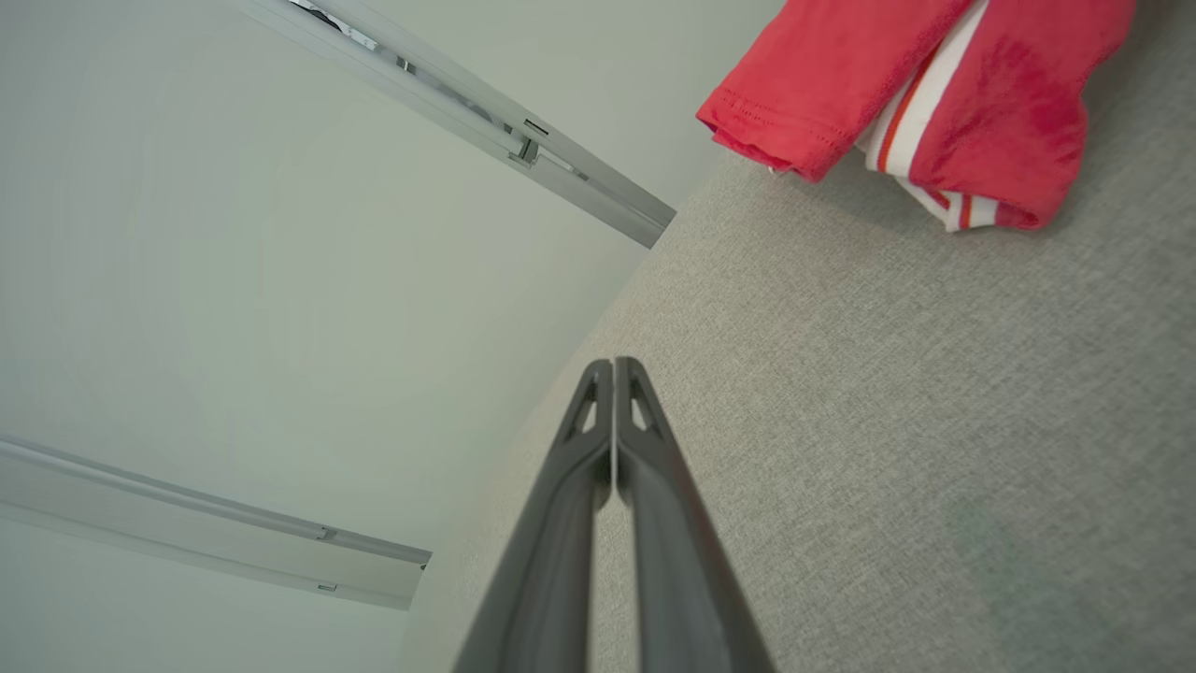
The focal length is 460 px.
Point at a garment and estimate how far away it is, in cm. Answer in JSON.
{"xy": [936, 82], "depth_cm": 15.2}
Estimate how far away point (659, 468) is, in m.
0.074
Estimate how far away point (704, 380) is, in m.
0.259
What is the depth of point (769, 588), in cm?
17.6
